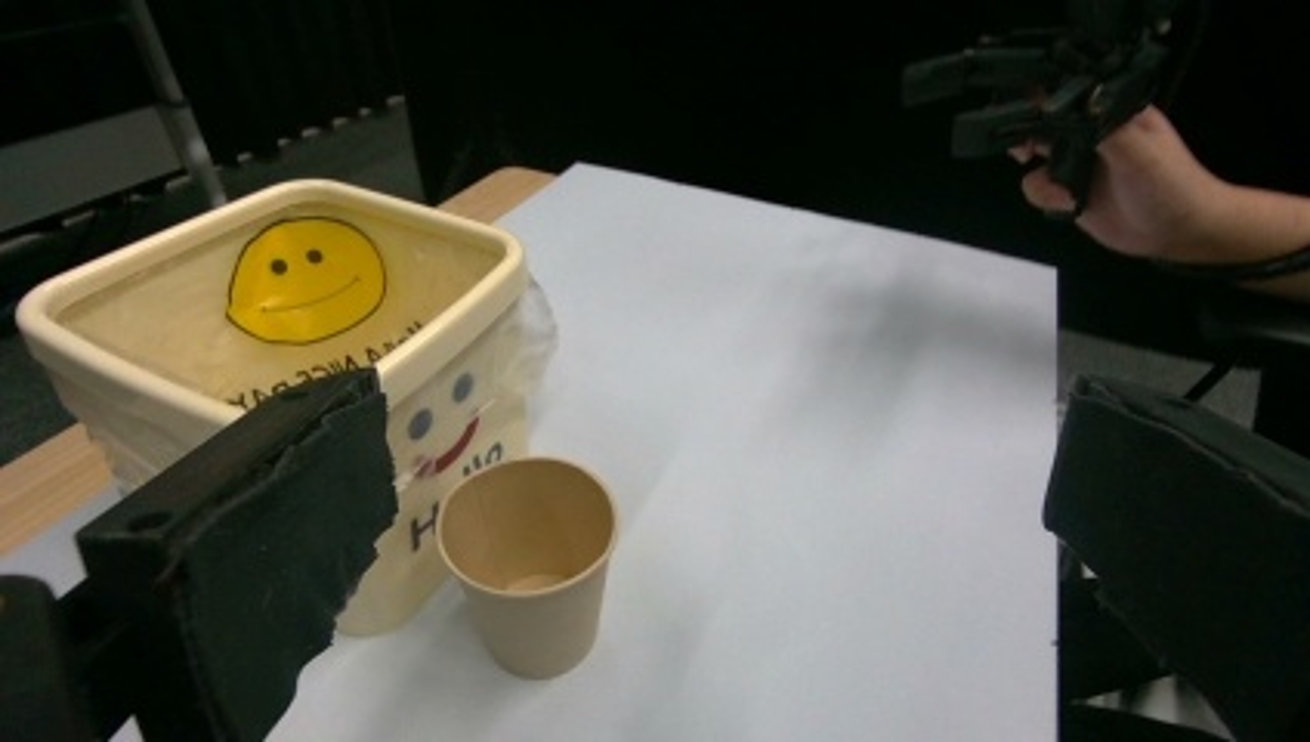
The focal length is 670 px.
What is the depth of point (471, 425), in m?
0.315
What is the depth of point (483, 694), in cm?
30.0
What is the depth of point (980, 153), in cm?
37.4
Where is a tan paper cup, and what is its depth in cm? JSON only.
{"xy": [529, 517], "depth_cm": 32.0}
